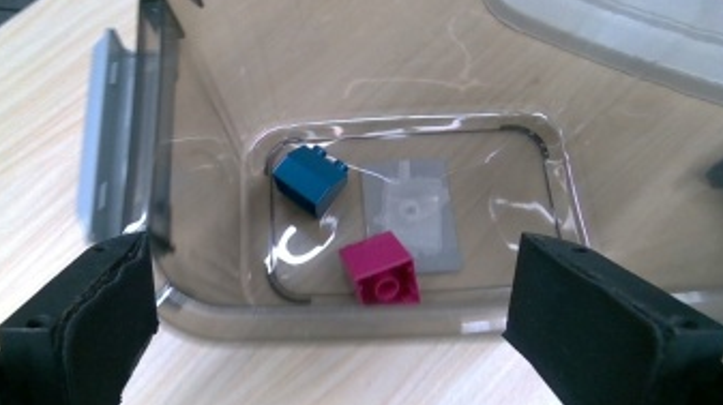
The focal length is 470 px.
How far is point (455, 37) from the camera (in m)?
0.31
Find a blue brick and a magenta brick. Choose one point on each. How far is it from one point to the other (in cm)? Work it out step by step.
Blue brick: at (310, 178), depth: about 25.6 cm
Magenta brick: at (380, 268), depth: about 23.7 cm
Offset across the image: about 6.0 cm
Depth offset = 25.6 - 23.7 = 1.9 cm
Distance = sqrt(offset across the image^2 + depth offset^2) = sqrt(6.0^2 + 1.9^2) = 6.3 cm
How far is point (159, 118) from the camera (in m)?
0.17
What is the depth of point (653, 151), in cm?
28.1
